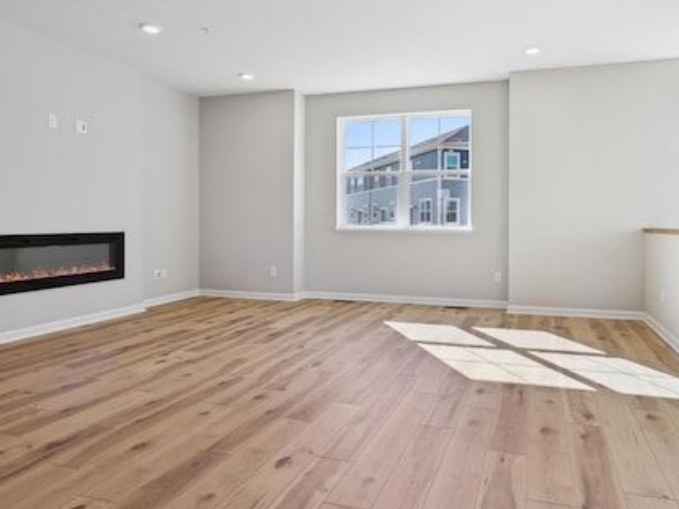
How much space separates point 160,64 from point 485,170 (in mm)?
3659

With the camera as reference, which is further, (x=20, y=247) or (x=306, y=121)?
(x=306, y=121)

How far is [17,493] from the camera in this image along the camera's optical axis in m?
1.91

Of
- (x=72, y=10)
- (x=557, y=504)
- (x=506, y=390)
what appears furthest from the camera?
(x=72, y=10)

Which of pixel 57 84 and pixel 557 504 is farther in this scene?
pixel 57 84

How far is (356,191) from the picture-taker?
6.25m

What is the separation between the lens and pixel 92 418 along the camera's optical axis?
260 cm

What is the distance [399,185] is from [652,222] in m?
2.82

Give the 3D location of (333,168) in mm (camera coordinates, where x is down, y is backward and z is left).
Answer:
(-1089, -6205, 53)

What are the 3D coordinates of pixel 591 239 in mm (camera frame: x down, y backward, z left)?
(-162, -4851, -2617)

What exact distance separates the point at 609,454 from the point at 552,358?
4.95 feet

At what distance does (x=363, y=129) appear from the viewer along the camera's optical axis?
6198mm

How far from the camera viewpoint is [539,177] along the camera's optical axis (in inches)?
198

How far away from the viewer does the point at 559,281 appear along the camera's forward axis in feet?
16.4

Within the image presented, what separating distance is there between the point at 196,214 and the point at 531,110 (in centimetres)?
434

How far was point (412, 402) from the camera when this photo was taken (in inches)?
105

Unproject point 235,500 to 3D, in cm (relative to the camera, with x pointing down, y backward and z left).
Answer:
(83, -179, 34)

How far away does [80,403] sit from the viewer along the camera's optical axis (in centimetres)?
281

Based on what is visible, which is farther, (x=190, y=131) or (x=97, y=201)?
(x=190, y=131)

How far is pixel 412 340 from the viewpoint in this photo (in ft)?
13.3

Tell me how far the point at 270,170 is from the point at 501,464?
16.2 ft

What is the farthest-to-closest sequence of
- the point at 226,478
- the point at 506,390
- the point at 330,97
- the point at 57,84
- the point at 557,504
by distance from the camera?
the point at 330,97 → the point at 57,84 → the point at 506,390 → the point at 226,478 → the point at 557,504

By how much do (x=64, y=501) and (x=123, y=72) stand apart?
4.59 meters
